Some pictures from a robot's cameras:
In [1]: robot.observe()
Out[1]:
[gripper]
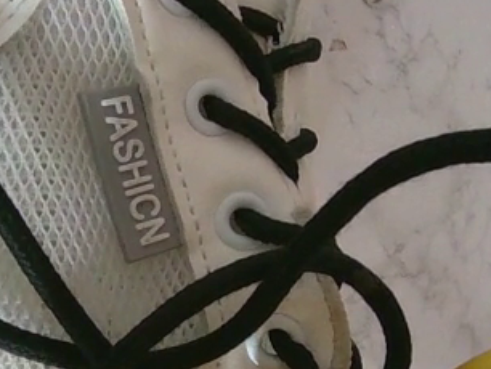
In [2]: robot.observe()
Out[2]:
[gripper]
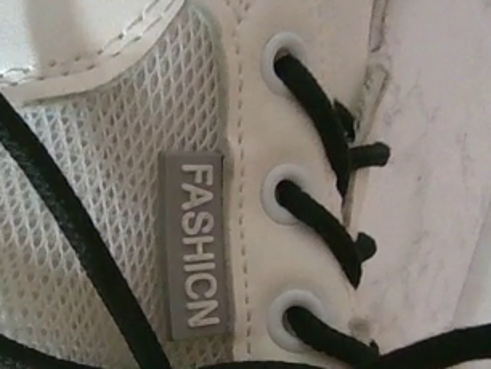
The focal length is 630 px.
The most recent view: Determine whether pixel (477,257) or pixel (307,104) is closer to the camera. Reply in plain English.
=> Weighing pixel (477,257) against pixel (307,104) for camera distance, the nearer is pixel (307,104).
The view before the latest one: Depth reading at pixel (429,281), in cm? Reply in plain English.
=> The distance from the camera to pixel (429,281) comes out to 40 cm.
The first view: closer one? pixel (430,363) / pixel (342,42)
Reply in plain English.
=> Between pixel (430,363) and pixel (342,42), the one closer to the camera is pixel (342,42).
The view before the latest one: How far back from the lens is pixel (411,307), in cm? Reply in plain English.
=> The range from the camera to pixel (411,307) is 38 cm.
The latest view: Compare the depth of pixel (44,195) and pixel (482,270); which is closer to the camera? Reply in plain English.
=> In the comparison between pixel (44,195) and pixel (482,270), the closer to the camera is pixel (44,195).
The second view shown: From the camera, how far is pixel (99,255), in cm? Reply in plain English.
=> Looking through the camera, pixel (99,255) is about 8 cm away.
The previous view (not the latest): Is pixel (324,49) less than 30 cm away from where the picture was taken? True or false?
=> true
